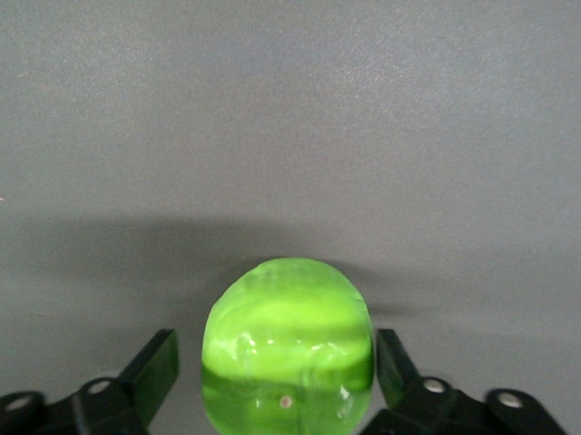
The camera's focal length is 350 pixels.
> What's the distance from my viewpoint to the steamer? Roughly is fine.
No steamer in view.
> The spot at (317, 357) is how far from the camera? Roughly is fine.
12 cm.
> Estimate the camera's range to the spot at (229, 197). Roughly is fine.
18 cm.
